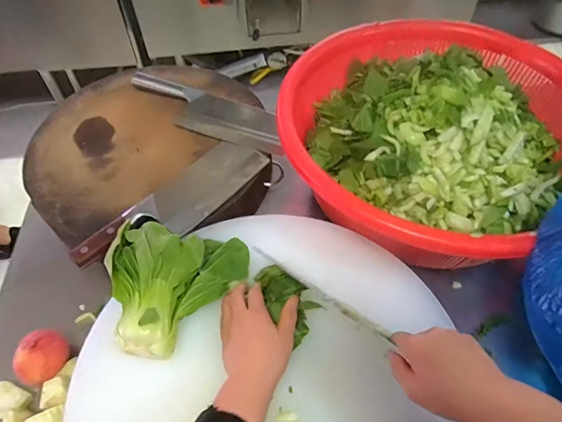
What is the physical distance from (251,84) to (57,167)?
1497mm

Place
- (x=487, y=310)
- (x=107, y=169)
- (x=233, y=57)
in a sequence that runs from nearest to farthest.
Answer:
(x=487, y=310)
(x=107, y=169)
(x=233, y=57)

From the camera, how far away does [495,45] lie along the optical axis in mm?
719

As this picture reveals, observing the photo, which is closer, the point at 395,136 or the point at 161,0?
the point at 395,136

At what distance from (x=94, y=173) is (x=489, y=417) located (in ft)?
2.004

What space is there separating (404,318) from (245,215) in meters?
0.270

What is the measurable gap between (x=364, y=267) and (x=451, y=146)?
193mm

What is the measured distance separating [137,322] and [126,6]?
1541mm

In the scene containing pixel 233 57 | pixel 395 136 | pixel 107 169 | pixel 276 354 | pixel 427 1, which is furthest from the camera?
pixel 233 57

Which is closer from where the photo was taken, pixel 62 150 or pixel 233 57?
pixel 62 150

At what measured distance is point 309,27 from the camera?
5.634 ft

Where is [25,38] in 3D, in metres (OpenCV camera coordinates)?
(-1.221, -0.826, 1.922)

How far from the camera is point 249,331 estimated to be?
446mm

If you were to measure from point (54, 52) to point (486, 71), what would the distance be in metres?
2.075

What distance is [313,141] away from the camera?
65.4cm

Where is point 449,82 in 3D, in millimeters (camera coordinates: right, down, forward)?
(220, -167, 543)

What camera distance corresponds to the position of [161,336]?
1.500 feet

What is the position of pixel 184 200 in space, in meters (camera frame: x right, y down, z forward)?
(-0.146, -0.016, 0.619)

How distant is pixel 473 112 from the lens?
1.705ft

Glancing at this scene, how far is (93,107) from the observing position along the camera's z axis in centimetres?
74.3

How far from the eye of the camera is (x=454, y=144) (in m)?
0.516

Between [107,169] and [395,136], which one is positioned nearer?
[395,136]

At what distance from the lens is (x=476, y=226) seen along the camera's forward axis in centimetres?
51.9
